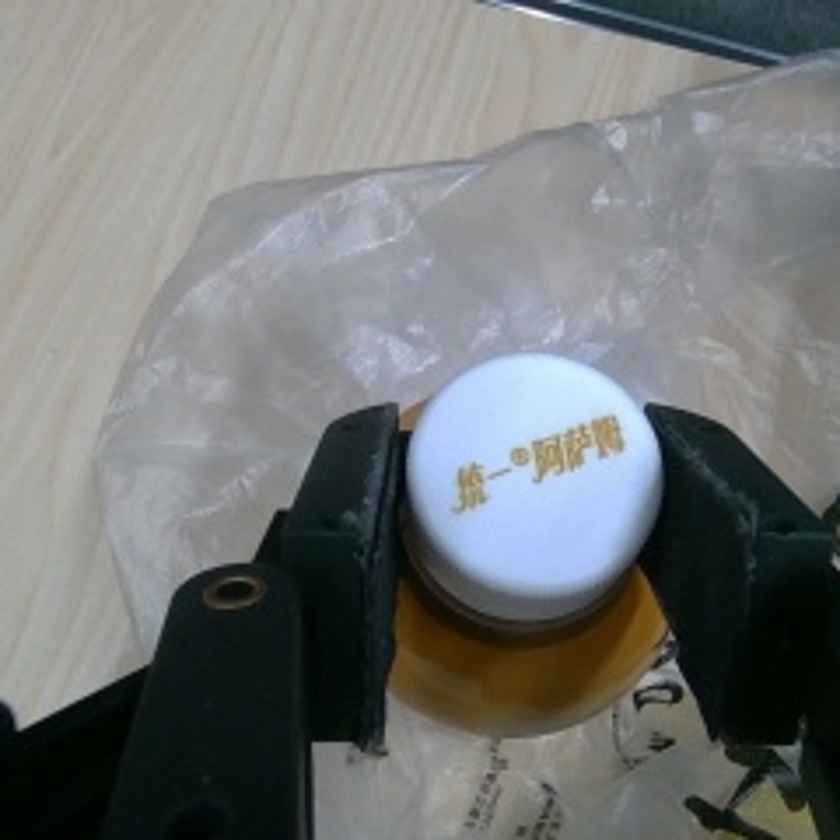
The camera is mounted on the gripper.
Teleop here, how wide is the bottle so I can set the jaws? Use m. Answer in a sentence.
Side to side, the width of the bottle is about 0.027 m.
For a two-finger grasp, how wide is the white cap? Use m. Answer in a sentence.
The breadth of the white cap is about 0.030 m.
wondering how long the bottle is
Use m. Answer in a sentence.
The real-world length of the bottle comes to approximately 0.051 m.
